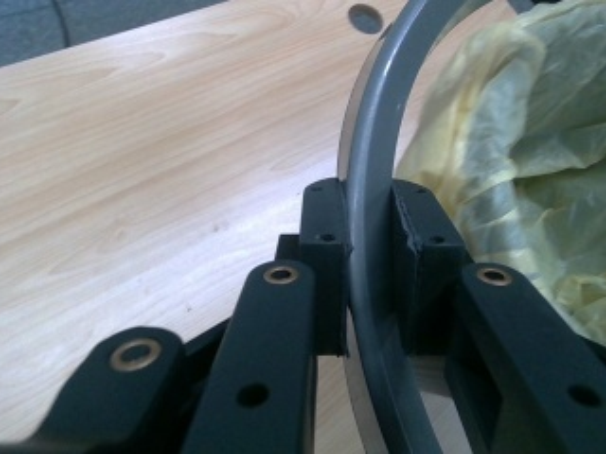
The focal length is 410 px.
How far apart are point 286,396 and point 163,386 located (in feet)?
0.06

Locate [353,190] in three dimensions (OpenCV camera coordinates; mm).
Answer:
(12, -9, 95)

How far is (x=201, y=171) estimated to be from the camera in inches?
16.64

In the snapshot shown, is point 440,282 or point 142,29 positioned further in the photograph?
point 142,29

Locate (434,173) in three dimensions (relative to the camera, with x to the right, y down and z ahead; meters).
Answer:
(0.055, -0.023, 0.168)

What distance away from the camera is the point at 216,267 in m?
0.40

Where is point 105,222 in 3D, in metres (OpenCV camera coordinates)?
(-0.178, -0.004, 0.390)

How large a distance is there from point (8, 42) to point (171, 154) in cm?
98.5

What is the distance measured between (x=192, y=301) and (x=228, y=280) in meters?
0.04

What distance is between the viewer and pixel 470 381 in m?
0.07

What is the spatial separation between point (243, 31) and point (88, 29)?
2.918 ft

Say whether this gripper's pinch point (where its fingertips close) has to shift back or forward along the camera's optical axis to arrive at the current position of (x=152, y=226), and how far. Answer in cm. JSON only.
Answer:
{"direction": "forward", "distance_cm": 29.0}

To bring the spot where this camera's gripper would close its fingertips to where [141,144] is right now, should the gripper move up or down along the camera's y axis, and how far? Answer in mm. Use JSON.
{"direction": "up", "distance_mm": 76}

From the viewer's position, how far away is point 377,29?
0.53m

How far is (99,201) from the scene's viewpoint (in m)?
0.40

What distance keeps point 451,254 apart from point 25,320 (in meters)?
0.38

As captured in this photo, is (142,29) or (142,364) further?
(142,29)

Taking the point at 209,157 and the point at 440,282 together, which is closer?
the point at 440,282

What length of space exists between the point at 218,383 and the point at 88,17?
137.7 cm

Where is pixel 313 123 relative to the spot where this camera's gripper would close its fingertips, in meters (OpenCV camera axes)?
(-0.002, -0.112, 0.359)

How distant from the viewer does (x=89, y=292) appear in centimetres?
36.9

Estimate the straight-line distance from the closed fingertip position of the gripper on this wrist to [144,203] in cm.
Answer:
33.8

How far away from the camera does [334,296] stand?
0.08 meters

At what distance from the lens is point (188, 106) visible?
442mm

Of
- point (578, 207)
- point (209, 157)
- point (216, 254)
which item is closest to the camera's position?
point (578, 207)

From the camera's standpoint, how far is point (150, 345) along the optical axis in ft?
0.21

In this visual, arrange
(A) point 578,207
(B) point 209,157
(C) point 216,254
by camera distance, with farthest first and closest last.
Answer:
1. (B) point 209,157
2. (C) point 216,254
3. (A) point 578,207
